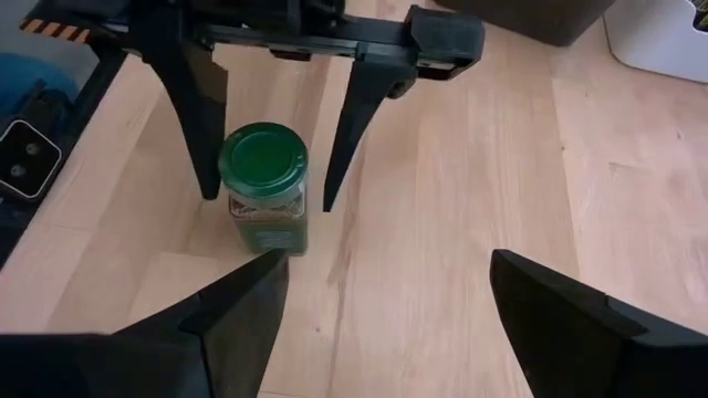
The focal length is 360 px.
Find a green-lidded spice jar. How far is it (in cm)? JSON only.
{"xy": [263, 150], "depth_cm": 18.1}
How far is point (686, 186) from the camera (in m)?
0.342
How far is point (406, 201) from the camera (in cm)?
29.9
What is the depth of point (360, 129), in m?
0.173
